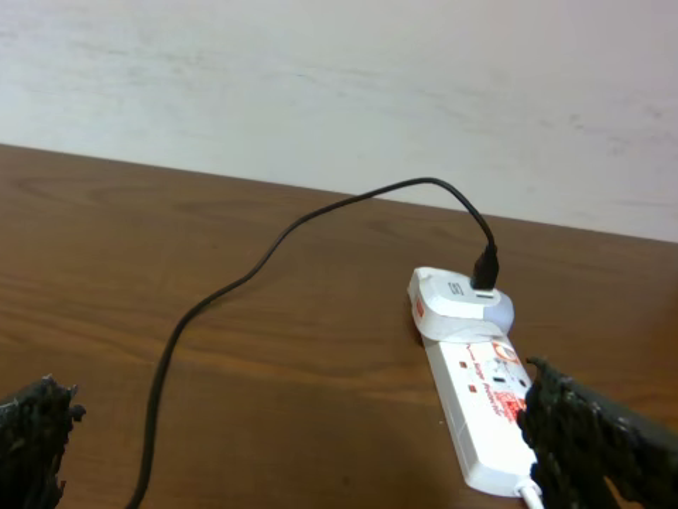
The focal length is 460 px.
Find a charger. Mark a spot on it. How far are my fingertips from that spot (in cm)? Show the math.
Where the fingertips would meet: pixel (284, 420), depth ≈ 9.5 cm
Charger: pixel (464, 316), depth ≈ 33.2 cm
Forward = object depth - fingertip depth = 33.2 - 9.5 = 23.7 cm
Right of the fingertips ≈ 13.0 cm
Down from the fingertips ≈ 1.1 cm
Straight-line distance = sqrt(forward^2 + right^2 + down^2) = sqrt(23.7^2 + 13.0^2 + 1.1^2) = 27.1 cm
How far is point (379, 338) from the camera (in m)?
0.367
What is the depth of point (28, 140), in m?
0.612
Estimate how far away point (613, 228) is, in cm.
63.1
